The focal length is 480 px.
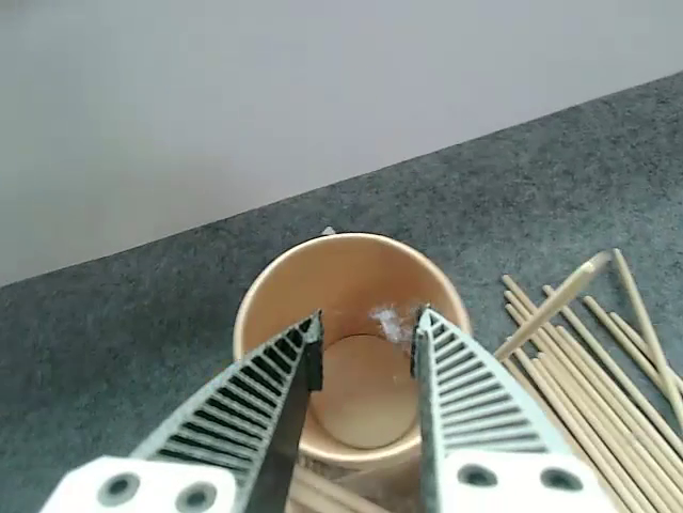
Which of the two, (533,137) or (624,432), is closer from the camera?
(624,432)

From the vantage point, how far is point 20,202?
36.6 cm

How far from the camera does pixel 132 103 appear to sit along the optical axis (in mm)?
333

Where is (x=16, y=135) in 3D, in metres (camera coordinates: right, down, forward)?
(-0.221, -0.083, 0.329)

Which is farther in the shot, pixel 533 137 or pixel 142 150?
pixel 533 137

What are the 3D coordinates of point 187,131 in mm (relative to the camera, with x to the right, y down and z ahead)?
(-113, -92, 358)

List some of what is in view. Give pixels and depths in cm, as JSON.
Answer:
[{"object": "pale wall", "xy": [268, 96], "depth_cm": 35.3}]

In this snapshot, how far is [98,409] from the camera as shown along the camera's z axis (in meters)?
0.344

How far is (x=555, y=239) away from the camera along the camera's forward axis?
35.6 centimetres

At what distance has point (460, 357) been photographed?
106 mm

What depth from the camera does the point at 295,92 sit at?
0.357 meters

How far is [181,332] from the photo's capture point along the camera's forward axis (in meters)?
0.364

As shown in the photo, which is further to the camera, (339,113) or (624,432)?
(339,113)

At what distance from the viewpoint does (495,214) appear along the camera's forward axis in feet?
1.228

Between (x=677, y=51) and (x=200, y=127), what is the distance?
40.4 centimetres

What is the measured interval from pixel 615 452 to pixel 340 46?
0.312 meters

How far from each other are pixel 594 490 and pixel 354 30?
1.071 ft

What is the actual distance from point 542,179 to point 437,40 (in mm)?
135
